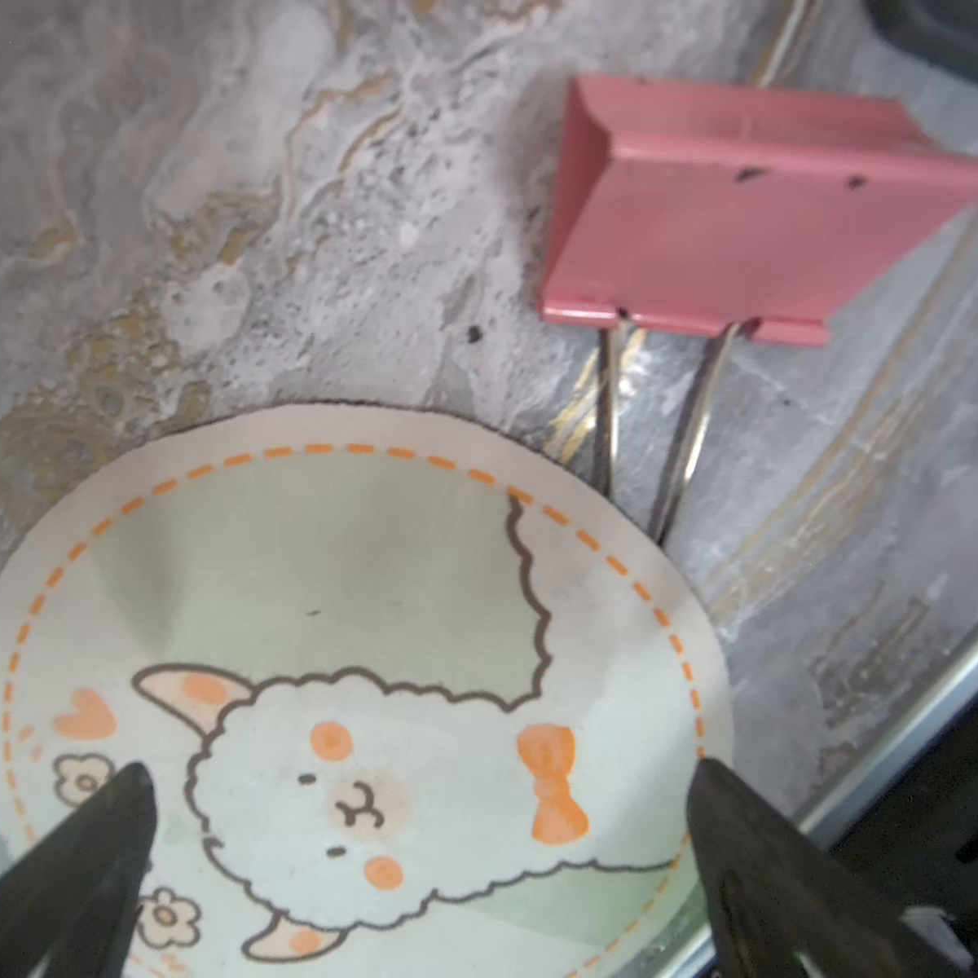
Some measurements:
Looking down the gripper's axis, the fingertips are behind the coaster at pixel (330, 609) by 31 millimetres.
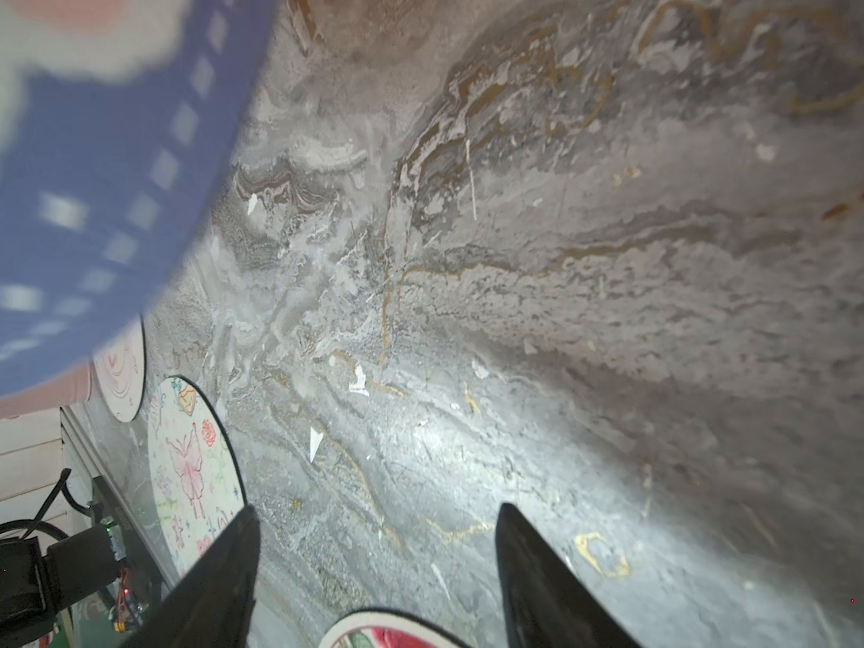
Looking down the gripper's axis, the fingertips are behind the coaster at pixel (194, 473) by 152 millimetres.
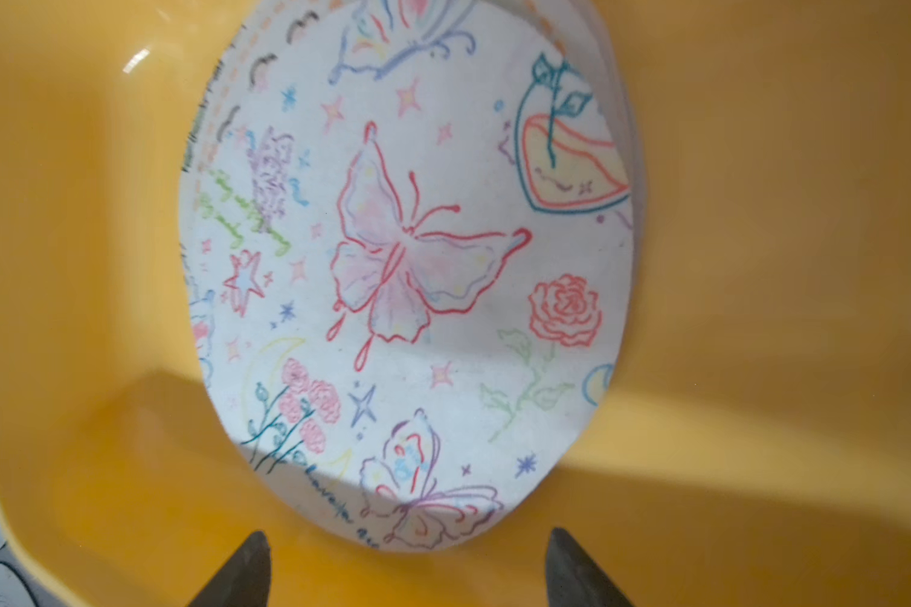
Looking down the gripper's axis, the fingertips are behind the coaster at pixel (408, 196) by 76 millimetres.
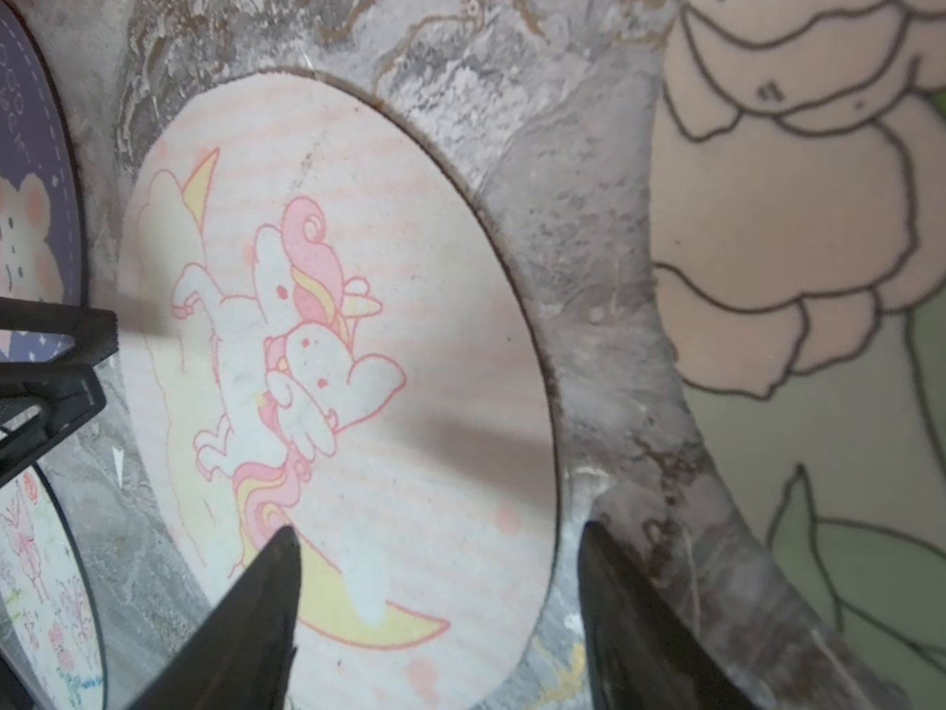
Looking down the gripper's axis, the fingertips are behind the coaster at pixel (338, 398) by 42 millimetres.
